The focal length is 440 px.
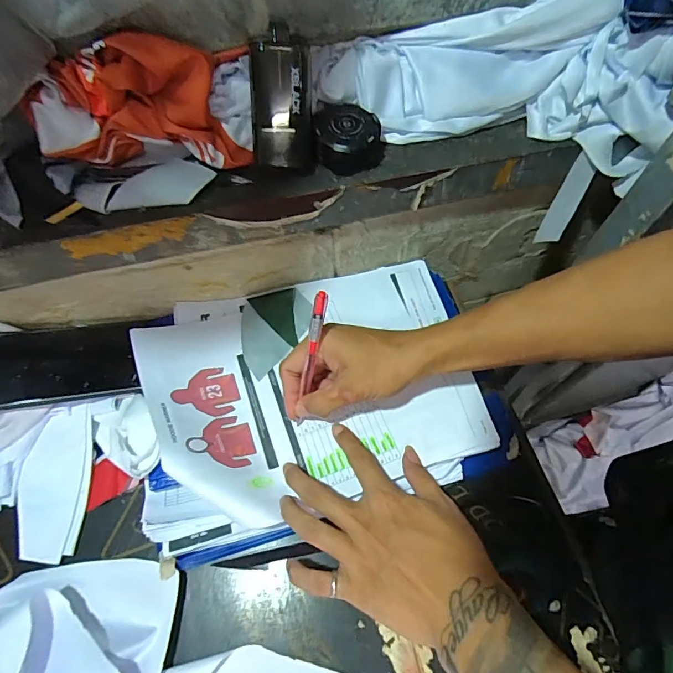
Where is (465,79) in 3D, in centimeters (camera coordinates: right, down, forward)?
(11.3, -22.5, 38.2)

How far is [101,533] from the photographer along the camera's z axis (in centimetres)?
39.5

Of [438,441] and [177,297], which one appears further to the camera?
[177,297]

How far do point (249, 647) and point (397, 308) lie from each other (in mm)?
340

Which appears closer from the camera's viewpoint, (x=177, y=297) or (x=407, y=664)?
(x=407, y=664)

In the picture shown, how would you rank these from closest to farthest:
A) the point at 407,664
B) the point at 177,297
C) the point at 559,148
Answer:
the point at 407,664
the point at 559,148
the point at 177,297

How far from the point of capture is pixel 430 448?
0.404 metres

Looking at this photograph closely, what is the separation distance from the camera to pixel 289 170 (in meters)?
0.364

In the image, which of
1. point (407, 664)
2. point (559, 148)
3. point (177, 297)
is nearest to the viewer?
point (407, 664)

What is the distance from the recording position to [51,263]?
354mm

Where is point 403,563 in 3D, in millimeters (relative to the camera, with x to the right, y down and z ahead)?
(46, 156, 300)

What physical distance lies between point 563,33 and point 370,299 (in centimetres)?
28.6

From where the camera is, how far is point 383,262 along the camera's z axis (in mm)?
491

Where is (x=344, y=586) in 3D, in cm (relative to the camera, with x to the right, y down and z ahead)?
(0.6, 18.1, 31.5)

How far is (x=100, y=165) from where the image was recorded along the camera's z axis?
35.3cm

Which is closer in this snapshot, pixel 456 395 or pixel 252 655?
pixel 252 655

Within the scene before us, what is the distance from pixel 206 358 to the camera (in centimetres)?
43.5

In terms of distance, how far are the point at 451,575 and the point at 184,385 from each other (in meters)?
0.276

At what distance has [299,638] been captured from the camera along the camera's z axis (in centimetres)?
36.1

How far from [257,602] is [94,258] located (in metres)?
0.323

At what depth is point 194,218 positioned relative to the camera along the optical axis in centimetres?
35.5

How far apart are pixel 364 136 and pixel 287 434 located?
272 millimetres

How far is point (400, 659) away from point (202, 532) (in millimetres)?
193
